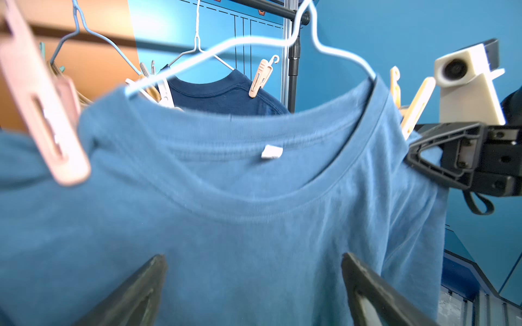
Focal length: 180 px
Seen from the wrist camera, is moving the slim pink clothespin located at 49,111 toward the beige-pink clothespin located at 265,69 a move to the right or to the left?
right
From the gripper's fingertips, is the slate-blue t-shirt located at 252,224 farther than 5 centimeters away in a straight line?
no
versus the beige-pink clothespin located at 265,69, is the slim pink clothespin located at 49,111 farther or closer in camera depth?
closer
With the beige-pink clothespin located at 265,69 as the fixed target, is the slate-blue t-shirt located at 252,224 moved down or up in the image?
up
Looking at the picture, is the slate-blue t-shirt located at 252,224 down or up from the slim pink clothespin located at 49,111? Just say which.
down
